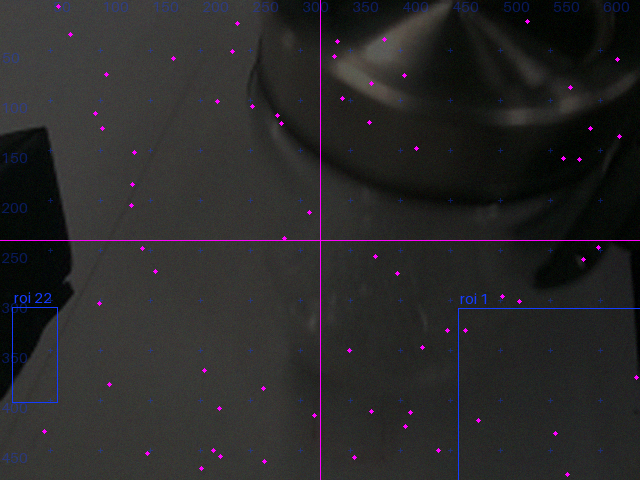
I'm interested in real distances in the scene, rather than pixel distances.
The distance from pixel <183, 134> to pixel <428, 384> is 0.146 meters.
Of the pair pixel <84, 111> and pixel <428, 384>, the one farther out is pixel <84, 111>.
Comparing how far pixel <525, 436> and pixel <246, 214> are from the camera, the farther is pixel <246, 214>.
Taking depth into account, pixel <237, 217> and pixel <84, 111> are 0.089 meters apart.
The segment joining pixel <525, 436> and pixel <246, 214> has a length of 0.130 meters.
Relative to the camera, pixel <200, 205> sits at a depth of 0.248 meters.
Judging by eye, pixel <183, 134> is 0.268 meters from the camera.
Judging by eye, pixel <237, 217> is 0.246 meters from the camera.
